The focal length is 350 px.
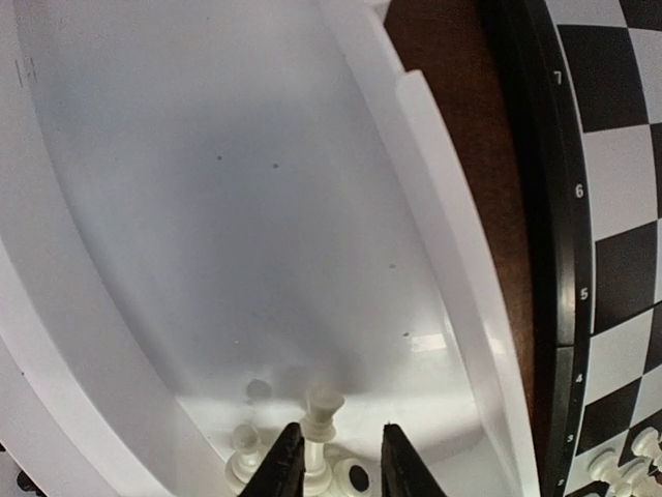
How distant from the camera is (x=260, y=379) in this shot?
0.106 m

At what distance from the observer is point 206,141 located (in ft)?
0.287

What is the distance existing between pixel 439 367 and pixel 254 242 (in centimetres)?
7.0

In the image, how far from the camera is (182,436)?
10.1 centimetres

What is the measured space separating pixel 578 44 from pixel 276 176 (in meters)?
0.095

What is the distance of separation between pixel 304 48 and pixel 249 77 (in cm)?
1.7

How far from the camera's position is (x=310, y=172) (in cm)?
9.1

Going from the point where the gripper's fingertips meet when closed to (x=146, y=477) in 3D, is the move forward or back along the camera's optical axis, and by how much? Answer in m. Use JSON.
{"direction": "forward", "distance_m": 0.028}

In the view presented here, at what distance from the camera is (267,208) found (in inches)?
3.65

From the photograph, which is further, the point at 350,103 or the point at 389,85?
the point at 350,103

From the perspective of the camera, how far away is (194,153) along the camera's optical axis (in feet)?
0.289

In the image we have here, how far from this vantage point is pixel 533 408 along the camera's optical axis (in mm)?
117

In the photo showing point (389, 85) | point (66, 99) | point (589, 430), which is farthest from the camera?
point (589, 430)

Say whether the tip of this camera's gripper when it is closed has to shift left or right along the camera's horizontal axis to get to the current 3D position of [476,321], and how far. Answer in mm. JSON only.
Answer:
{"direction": "right", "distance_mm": 26}

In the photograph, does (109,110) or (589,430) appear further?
(589,430)

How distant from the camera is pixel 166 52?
0.262 ft

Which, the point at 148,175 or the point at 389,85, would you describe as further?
the point at 148,175

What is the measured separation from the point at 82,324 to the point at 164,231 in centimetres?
3.8

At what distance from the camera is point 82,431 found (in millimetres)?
115

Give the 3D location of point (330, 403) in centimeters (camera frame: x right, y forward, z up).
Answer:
(-0.3, 10.6, -4.7)

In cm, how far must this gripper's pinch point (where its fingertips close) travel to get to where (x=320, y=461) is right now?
1.8

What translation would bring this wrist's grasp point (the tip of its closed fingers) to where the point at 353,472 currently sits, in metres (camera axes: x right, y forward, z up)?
(0.004, 0.017, -0.024)

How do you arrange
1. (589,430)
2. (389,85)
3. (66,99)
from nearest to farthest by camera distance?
(389,85)
(66,99)
(589,430)

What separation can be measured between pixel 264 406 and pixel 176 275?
0.052 m

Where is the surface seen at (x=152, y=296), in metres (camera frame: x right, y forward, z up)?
(-0.059, 0.098, -0.012)

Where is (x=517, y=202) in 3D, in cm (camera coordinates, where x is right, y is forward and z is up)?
(5.4, 9.7, 1.7)

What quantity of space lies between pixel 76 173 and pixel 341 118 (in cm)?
8.6
